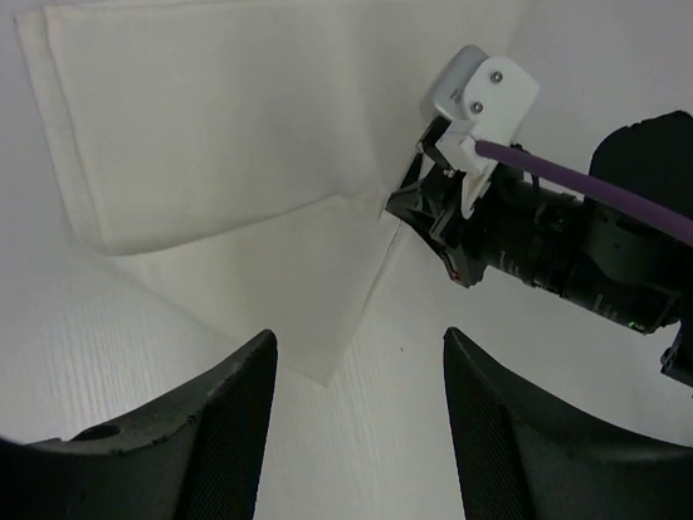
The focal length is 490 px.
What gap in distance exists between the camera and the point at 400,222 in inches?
17.63

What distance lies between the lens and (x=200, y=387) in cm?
9.4

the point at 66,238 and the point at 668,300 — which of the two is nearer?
the point at 668,300

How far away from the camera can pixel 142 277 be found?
0.38 metres

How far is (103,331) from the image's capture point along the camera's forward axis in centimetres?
37.1

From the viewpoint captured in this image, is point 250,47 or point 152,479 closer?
point 152,479

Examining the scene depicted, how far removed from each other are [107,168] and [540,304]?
41.3 centimetres

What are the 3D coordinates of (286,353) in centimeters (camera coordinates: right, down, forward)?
(-5.0, 7.8, 41.4)

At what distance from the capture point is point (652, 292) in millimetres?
246

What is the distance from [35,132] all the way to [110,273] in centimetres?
11.4

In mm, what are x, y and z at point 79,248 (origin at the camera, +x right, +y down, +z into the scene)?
(-198, -8, 367)

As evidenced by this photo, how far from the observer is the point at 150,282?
1.251ft

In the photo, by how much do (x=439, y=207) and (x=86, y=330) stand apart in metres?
0.27

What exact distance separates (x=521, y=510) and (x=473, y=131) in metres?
0.18

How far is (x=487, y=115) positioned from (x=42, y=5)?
0.34m

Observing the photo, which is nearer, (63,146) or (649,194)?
(649,194)

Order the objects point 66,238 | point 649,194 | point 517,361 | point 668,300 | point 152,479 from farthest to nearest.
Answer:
point 517,361
point 66,238
point 668,300
point 649,194
point 152,479

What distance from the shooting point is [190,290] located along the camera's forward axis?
1.282 ft

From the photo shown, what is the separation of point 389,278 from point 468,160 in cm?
22.2

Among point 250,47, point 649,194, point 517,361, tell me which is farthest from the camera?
point 517,361

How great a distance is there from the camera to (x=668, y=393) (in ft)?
1.81

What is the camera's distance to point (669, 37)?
56.0cm

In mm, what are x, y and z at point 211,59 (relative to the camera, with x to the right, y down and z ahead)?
(-109, -162, 399)
